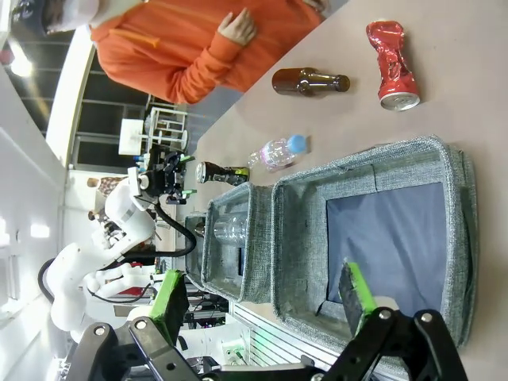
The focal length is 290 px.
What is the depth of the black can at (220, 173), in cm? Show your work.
Actual size: about 13.4 cm
Endpoints: (196, 172), (248, 175)
Apparent size = sqrt((248 - 196)^2 + (175 - 172)^2) = 52 px
Depth = focal length * actual size / apparent size = 290 * 13.4 / 52 = 74.7 cm
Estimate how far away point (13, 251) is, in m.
2.403
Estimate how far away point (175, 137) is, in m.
5.113
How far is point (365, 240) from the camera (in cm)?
37.1
